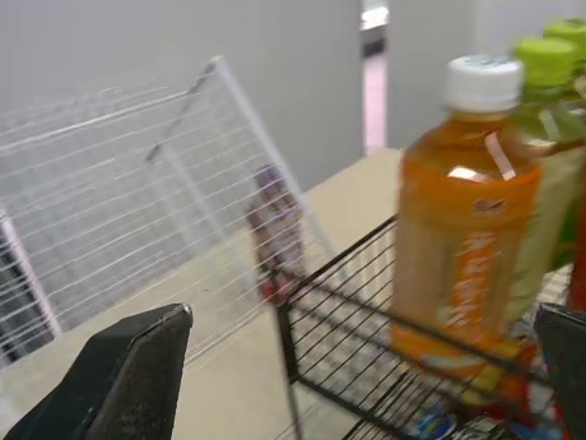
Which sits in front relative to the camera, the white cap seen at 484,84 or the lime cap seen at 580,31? The white cap, by the look of it.
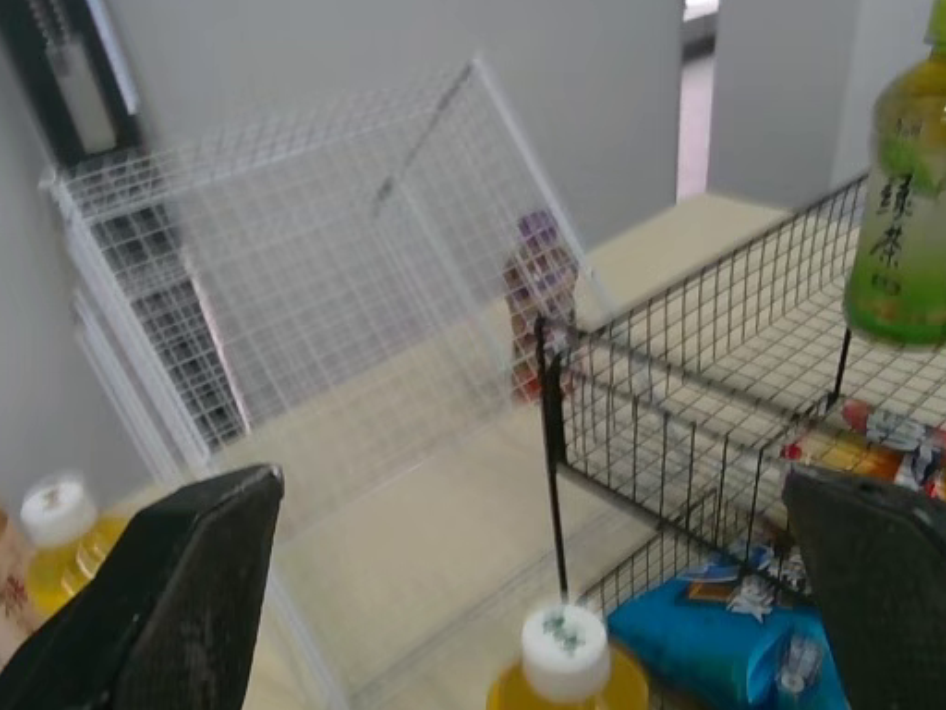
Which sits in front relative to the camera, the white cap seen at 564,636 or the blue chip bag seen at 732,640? The white cap, by the look of it.
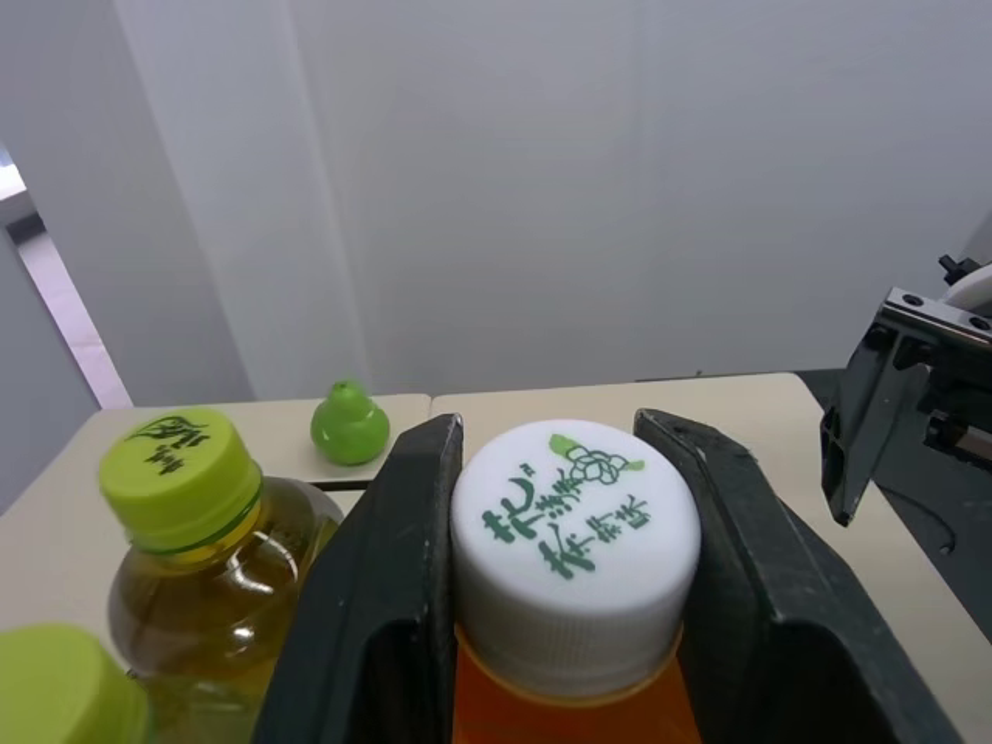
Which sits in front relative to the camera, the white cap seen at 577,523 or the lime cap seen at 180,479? The white cap, by the look of it.
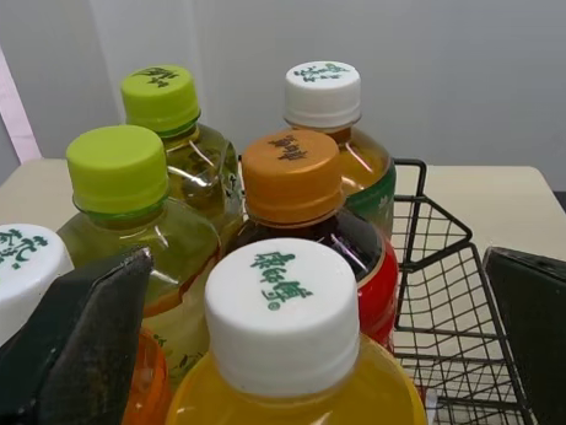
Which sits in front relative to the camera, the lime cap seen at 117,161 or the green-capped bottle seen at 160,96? The lime cap, by the look of it.
